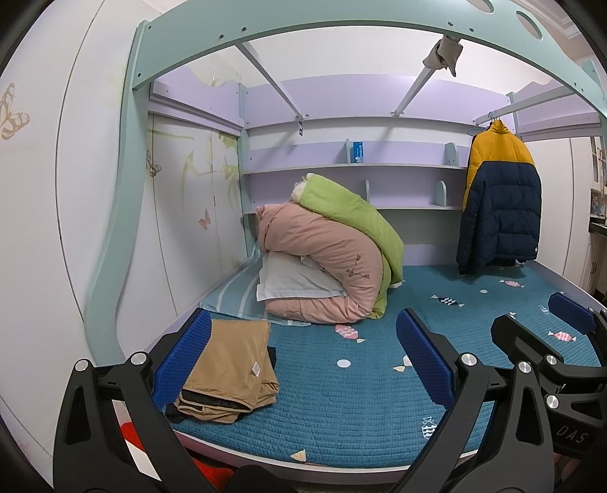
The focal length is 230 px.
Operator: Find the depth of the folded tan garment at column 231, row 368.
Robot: ~48.8 cm.
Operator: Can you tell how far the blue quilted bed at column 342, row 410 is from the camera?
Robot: ~48.6 cm.
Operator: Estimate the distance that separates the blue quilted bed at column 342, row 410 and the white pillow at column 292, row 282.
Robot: ~52.3 cm.
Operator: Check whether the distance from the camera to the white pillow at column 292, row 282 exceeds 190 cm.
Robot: No.
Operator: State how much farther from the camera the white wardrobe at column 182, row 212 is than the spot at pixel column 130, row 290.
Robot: ~28.1 cm.
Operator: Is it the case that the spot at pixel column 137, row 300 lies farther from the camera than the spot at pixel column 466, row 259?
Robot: No.
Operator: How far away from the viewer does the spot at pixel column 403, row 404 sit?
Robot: ~46.8 cm.
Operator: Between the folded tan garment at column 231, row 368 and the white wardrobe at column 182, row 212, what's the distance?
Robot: ~65.7 cm.
